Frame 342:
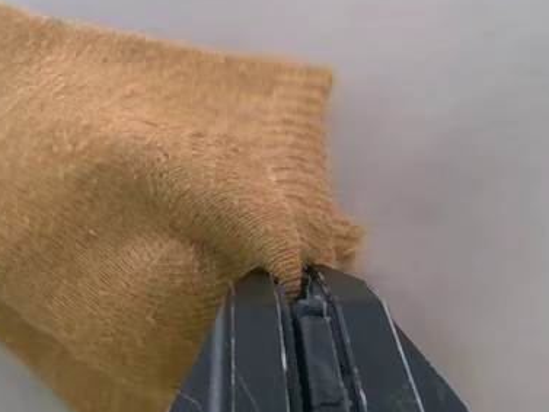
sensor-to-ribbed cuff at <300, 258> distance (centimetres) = 9.4
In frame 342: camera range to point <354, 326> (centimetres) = 7.1
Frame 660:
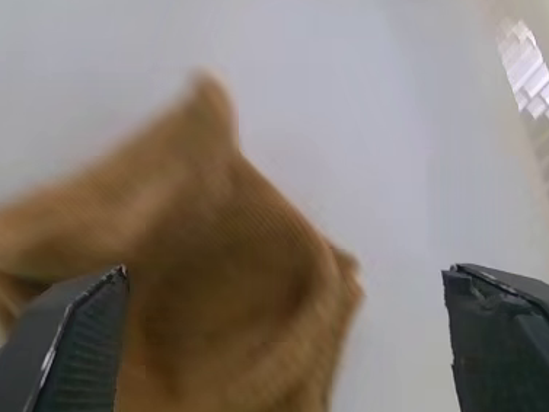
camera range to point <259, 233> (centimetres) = 15.1
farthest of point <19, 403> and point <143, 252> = point <143, 252>
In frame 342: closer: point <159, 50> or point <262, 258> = point <262, 258>
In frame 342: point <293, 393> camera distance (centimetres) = 6.4
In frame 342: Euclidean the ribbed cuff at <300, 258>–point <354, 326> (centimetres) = 2.4
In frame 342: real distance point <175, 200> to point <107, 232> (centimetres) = 1.8
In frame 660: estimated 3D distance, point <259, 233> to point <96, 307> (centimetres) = 7.4
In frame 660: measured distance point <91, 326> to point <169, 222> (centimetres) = 6.6
